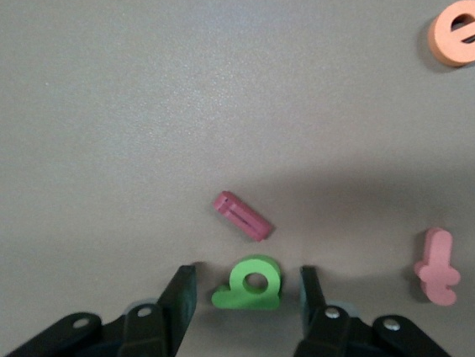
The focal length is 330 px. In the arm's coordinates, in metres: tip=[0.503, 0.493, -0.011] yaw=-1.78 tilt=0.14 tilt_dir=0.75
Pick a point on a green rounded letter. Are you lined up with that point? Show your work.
Green rounded letter: at (253, 285)
Going straight down, the gripper lands at: (249, 284)
Gap right in the image ≈ 0.004 m
Gap up in the image ≈ 0.002 m
Image right, in the arm's axes = (cos(yaw), sin(yaw)) = (cos(-1.78), sin(-1.78)) = (-0.208, -0.978)
Image up, in the arm's axes = (-sin(yaw), cos(yaw)) = (0.978, -0.208)
Move = gap right * image right + gap up * image up = 0.004 * (-0.208, -0.978) + 0.002 * (0.978, -0.208) = (0.001, -0.004) m
New position = tip + move = (0.503, 0.493) + (0.001, -0.004) = (0.504, 0.489) m
Distance to move = sqrt(0.001^2 + (-0.004)^2) = 0.004 m
Lined up (within 0.02 m)? 0.004 < 0.02, so yes
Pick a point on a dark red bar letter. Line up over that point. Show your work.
Dark red bar letter: at (242, 215)
Going straight down, the gripper lands at: (249, 284)
Gap right in the image ≈ 0.000 m
Gap up in the image ≈ 0.038 m
Image right, in the arm's axes = (cos(yaw), sin(yaw)) = (cos(-1.78), sin(-1.78)) = (-0.208, -0.978)
Image up, in the arm's axes = (-sin(yaw), cos(yaw)) = (0.978, -0.208)
Move = gap right * image right + gap up * image up = 0.000 * (-0.208, -0.978) + 0.038 * (0.978, -0.208) = (0.037, -0.008) m
New position = tip + move = (0.503, 0.493) + (0.037, -0.008) = (0.540, 0.485) m
Distance to move = sqrt(0.037^2 + (-0.008)^2) = 0.038 m
Already lined up (within 0.02 m)? 0.038 >= 0.02, so no
